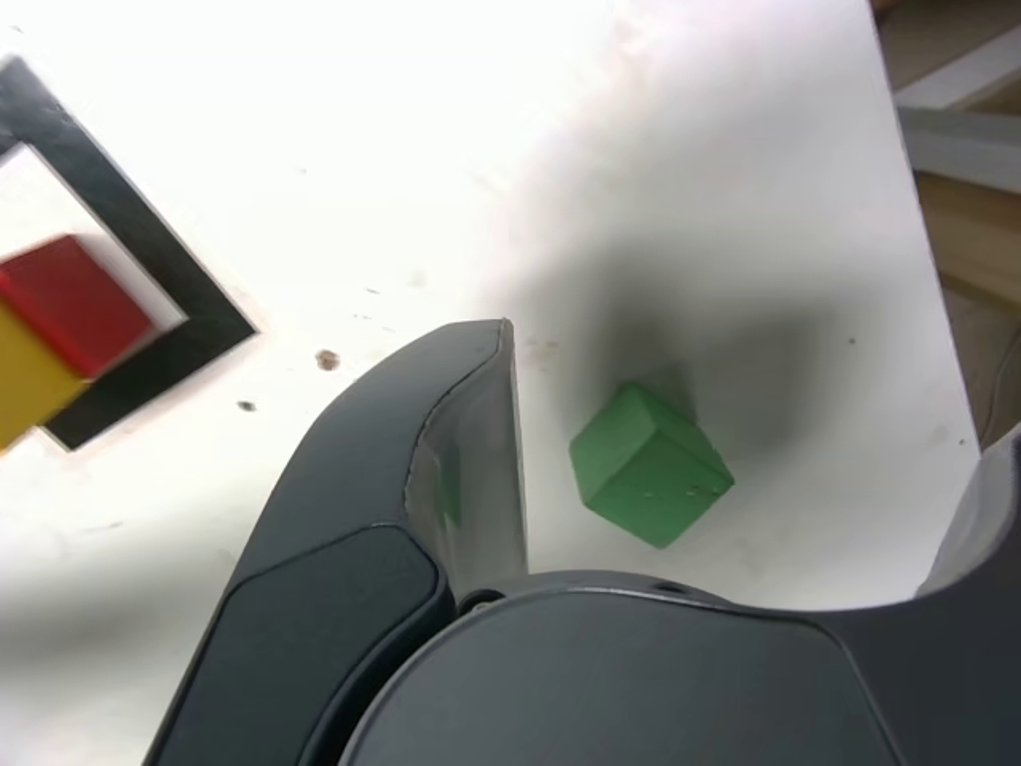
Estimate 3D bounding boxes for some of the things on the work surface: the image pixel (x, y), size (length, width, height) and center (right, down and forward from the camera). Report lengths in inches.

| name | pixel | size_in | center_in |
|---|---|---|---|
| green cube | [638, 463] | [1.6, 1.6, 1.6] | [2.0, 1.1, 9.5] |

